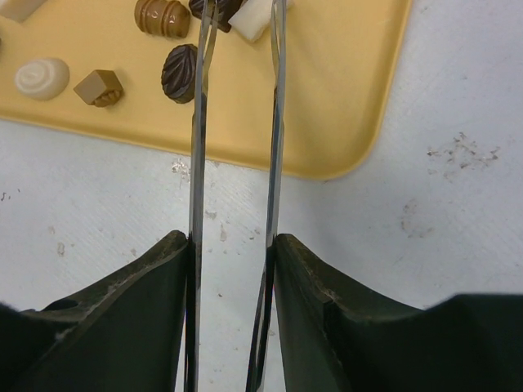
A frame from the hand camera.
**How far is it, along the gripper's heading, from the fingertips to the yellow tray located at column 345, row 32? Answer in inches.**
about 4.7 in

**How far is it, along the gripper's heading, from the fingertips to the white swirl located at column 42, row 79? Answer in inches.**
about 5.0 in

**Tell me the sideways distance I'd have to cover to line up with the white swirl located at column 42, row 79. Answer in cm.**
12.7 cm to the left

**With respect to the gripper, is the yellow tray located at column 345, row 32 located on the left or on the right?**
right

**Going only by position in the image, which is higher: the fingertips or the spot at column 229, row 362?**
the fingertips

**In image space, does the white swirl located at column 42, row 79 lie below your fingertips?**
no

